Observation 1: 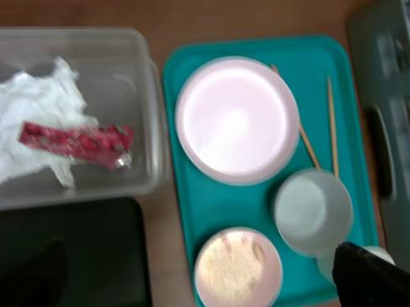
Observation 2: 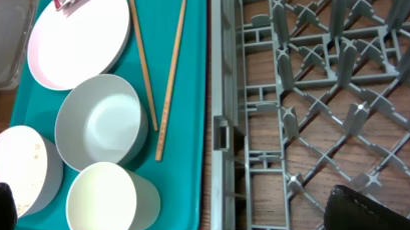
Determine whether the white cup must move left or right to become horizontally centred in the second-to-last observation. Left.
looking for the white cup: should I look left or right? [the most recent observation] Left.
